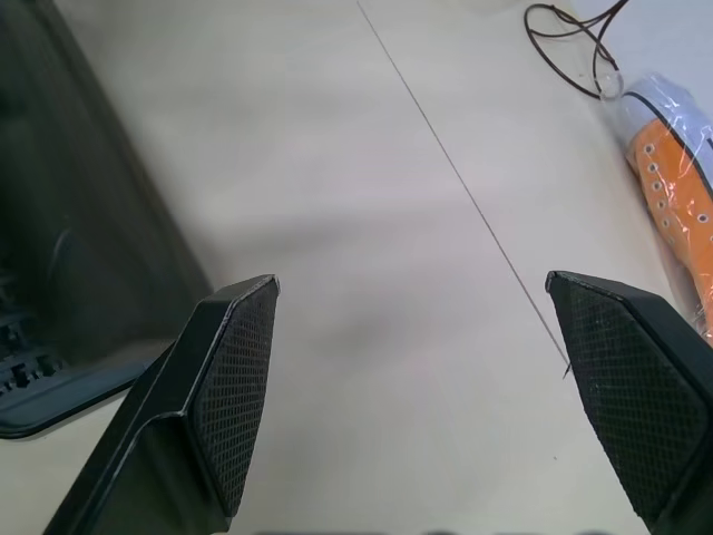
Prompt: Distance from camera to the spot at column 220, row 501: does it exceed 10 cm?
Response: no

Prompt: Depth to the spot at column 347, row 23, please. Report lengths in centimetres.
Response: about 38.3 cm

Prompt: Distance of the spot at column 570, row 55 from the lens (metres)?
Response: about 0.524 m

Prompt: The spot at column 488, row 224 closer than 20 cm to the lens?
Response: no

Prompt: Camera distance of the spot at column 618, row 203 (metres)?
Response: about 0.423 m

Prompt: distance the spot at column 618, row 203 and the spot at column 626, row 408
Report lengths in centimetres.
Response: about 41.8 cm

